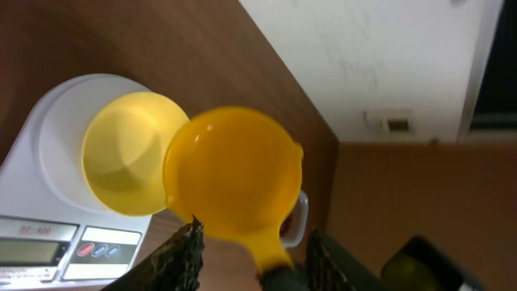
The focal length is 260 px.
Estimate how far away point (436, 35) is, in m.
0.460
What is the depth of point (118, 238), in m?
0.295
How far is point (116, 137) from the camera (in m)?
0.270
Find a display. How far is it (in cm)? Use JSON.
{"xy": [29, 250], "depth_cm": 23.2}
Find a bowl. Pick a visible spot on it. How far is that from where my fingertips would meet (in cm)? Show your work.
Where the fingertips would meet: at (256, 238), depth ≈ 9.5 cm
Bowl: at (121, 153), depth ≈ 27.5 cm
Forward = object depth − fingertip depth = 27.5 − 9.5 = 18.0 cm
Right of the fingertips ≈ -14.4 cm
Down from the fingertips ≈ -2.5 cm
Straight-line distance = √(forward² + right² + down²) = √(18.0² + (-14.4)² + (-2.5)²) = 23.2 cm
